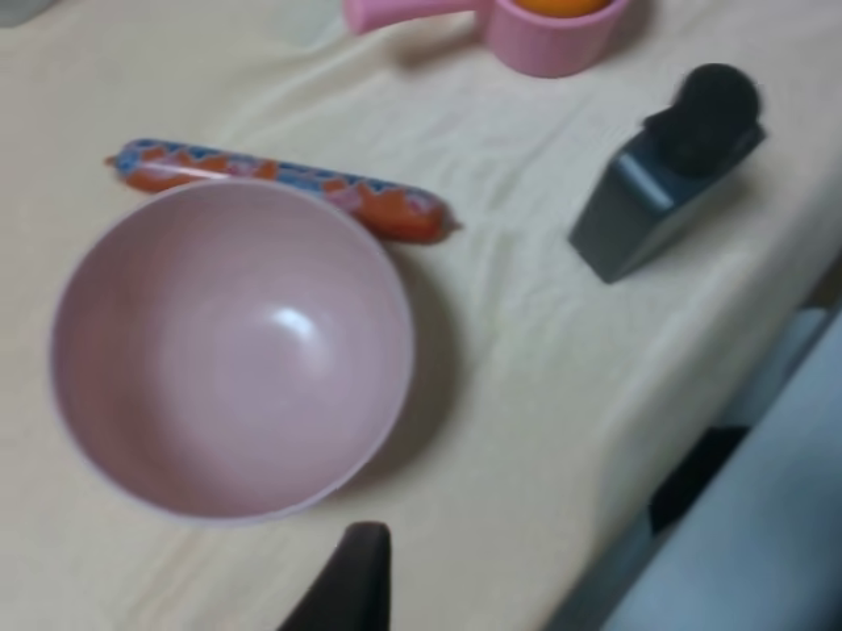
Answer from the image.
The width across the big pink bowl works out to 15 centimeters.
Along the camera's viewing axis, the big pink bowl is 39 centimeters out.
